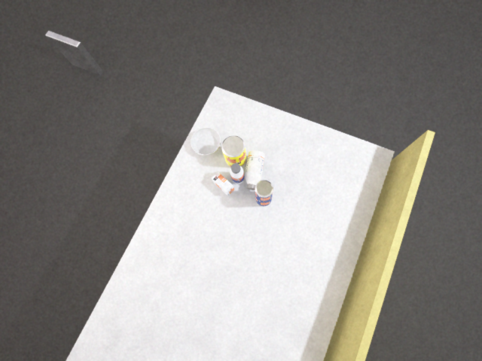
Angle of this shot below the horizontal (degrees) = 73
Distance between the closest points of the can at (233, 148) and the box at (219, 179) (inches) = 1.9
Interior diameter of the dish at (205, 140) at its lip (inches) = 4.0
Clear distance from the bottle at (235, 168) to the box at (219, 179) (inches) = 0.6
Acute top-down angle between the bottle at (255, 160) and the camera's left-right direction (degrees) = 81
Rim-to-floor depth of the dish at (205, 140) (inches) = 1.1
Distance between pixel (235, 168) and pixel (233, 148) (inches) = 2.7
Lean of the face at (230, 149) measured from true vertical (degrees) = 90
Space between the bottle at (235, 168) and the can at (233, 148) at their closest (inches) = 0.6
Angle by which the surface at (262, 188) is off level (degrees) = 0
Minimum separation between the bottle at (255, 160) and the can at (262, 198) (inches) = 0.4
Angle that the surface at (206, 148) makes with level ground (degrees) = 0
